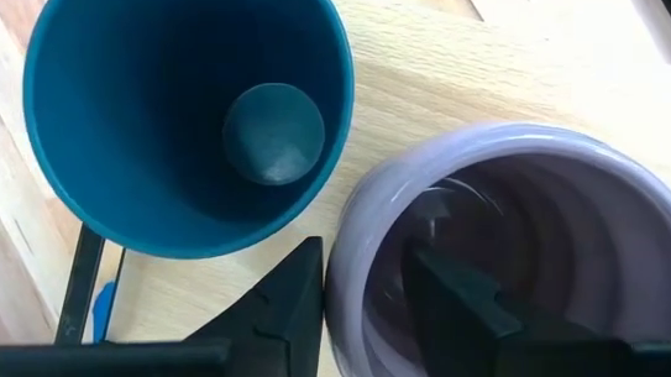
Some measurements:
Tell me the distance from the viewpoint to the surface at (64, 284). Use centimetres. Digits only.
35.5
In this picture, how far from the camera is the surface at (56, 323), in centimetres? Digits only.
35.6
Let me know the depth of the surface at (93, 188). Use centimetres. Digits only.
9.9
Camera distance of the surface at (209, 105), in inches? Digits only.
6.8
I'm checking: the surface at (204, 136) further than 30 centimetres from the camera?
No
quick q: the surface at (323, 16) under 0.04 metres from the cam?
No
